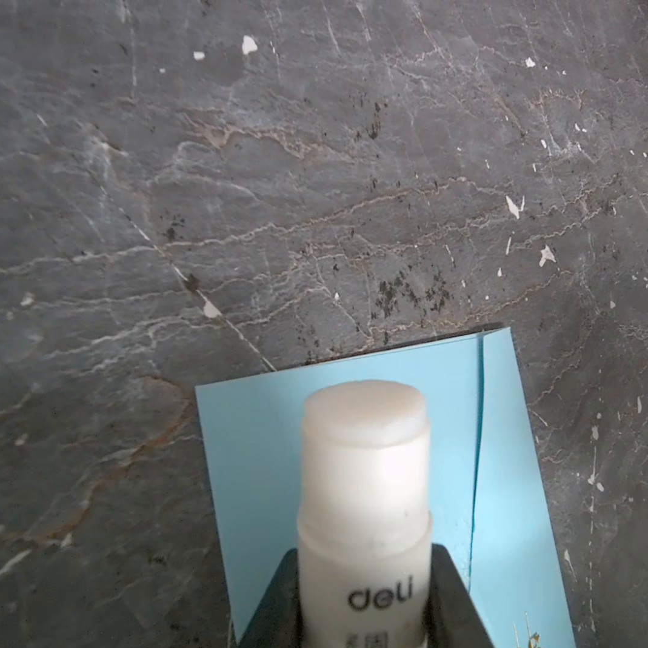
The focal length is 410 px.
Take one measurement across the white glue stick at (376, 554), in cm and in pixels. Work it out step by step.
Actual span ≈ 2.3 cm
Edges: (298, 554), (430, 554)
Span in pixels = 430 - 298 = 132 px
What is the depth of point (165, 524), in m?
0.093
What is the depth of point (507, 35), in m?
0.187
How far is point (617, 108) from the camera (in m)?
0.225
